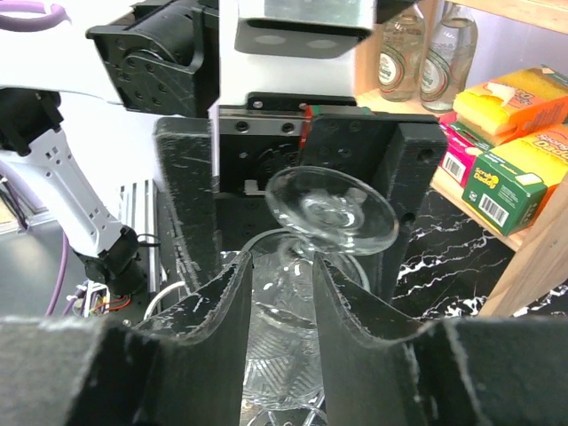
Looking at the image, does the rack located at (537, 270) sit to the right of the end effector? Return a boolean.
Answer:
True
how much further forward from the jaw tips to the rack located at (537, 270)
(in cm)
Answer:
About 13.9cm along the axis.
